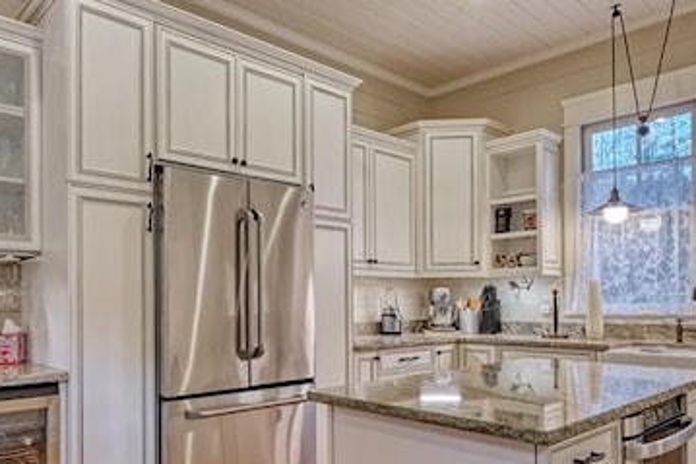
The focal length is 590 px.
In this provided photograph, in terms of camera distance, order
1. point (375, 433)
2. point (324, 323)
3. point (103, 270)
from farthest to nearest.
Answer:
point (324, 323), point (103, 270), point (375, 433)

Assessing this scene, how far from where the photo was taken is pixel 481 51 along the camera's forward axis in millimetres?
4988

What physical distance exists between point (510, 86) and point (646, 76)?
1.02m

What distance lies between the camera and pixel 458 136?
492 centimetres

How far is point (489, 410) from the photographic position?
1.54 m

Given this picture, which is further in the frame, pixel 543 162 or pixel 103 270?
pixel 543 162

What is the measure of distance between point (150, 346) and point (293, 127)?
149cm

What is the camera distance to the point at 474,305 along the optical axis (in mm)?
4989

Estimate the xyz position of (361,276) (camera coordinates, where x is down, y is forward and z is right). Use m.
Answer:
(0.35, 4.51, 0.08)

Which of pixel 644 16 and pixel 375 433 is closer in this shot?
pixel 375 433

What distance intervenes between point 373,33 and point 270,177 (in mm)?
1846

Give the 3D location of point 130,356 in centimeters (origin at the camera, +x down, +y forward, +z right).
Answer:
(55, 248, -97)

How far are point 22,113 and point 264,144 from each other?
3.94 feet

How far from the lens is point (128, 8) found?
8.76 ft

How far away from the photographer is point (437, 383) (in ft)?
6.57

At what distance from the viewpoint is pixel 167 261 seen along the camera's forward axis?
2580 mm

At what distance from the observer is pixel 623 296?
4417 millimetres

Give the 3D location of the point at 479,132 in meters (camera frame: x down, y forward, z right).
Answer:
(-0.75, 4.92, 1.00)

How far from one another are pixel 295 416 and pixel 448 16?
2920 millimetres

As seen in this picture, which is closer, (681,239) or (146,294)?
(146,294)

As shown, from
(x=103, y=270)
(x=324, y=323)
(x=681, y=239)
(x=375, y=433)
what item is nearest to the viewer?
(x=375, y=433)

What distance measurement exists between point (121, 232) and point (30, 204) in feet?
1.44

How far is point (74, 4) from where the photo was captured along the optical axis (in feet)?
8.15
